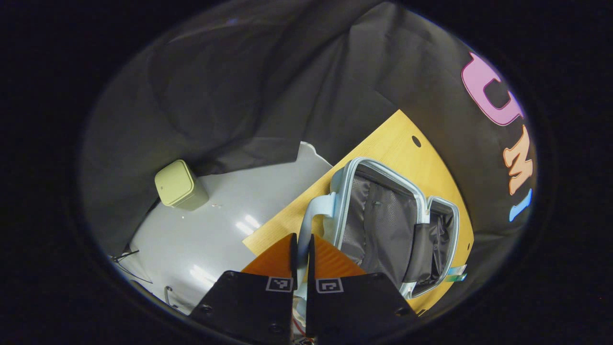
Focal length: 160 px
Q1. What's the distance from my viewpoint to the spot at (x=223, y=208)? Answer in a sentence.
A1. The distance between the camera and the spot at (x=223, y=208) comes out to 747 mm.

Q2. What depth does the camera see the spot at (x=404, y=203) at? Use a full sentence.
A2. The distance between the lens and the spot at (x=404, y=203) is 240 mm.

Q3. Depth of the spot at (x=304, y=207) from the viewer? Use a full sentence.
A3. Seen from the camera, the spot at (x=304, y=207) lies at a depth of 231 mm.

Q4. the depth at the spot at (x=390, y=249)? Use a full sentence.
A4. In camera coordinates, the spot at (x=390, y=249) has a depth of 197 mm.

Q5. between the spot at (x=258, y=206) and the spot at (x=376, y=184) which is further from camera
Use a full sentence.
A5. Of the spot at (x=258, y=206) and the spot at (x=376, y=184), the camera is farther from the spot at (x=258, y=206).

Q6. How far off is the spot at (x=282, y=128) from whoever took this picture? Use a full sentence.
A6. In this image, the depth of the spot at (x=282, y=128) is roughly 757 mm.

